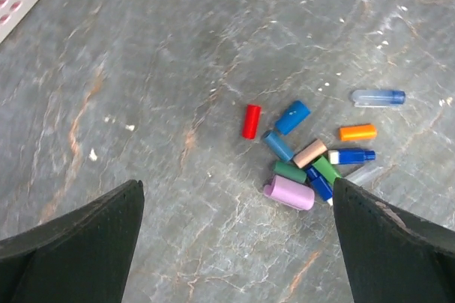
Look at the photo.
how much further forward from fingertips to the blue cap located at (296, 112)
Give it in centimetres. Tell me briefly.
Around 12.0 cm to go.
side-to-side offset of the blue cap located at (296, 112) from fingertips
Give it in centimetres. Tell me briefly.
Probably 5.1 cm right.
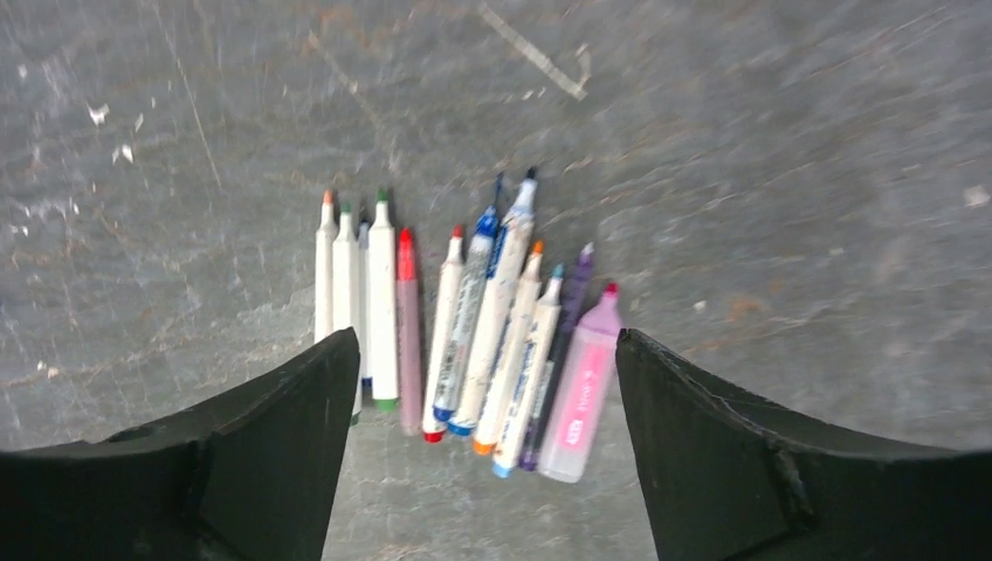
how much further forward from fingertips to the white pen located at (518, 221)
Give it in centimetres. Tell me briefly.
Around 9.6 cm to go.
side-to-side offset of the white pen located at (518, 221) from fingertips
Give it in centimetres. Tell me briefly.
Probably 1.4 cm right.
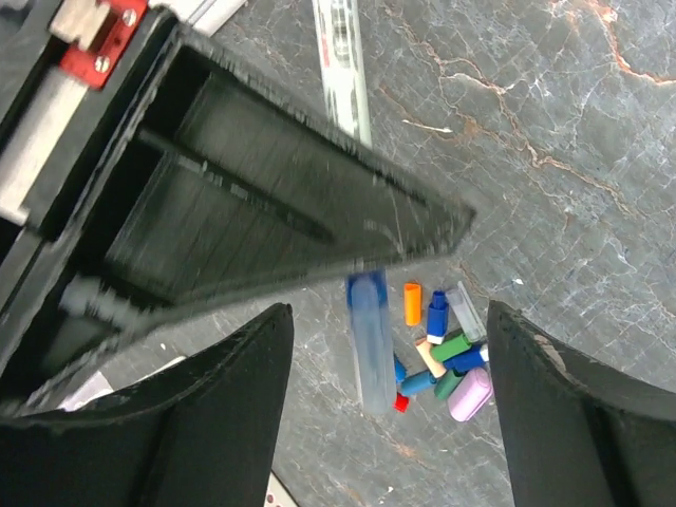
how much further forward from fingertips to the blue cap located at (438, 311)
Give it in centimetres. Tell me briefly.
Around 9.8 cm to go.
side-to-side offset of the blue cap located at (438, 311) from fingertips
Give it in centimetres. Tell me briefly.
Probably 3.4 cm right.
